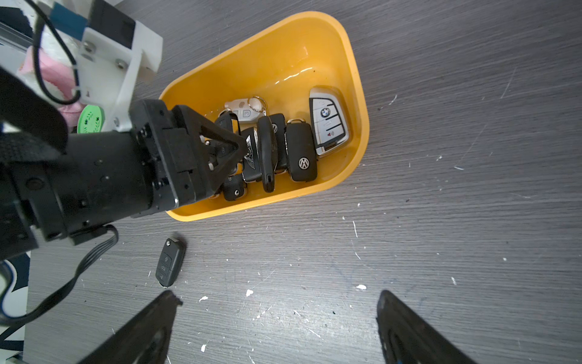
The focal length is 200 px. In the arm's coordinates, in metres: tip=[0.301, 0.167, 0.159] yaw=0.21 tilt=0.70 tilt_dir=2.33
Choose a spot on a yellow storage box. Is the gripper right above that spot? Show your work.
Yellow storage box: pixel (359, 104)
Where the gripper would land: (336, 247)
Offset right in the picture ≈ 0.033 m
Offset up in the picture ≈ 0.120 m
Picture right, in the arm's axes = (cos(yaw), sin(yaw)) = (cos(0.21), sin(0.21)) = (0.978, 0.208)
Picture up, in the arm's axes = (-sin(yaw), cos(yaw)) = (-0.208, 0.978)
Move = offset right × picture right + offset up × picture up = 0.033 × (0.978, 0.208) + 0.120 × (-0.208, 0.978) = (0.007, 0.124) m
New position = tip + move = (0.301, 0.167) + (0.007, 0.124) = (0.308, 0.291) m
Distance to move = √(0.007² + 0.124²) = 0.124 m
Lined up (within 0.02 m)? 0.124 ≥ 0.02, so no
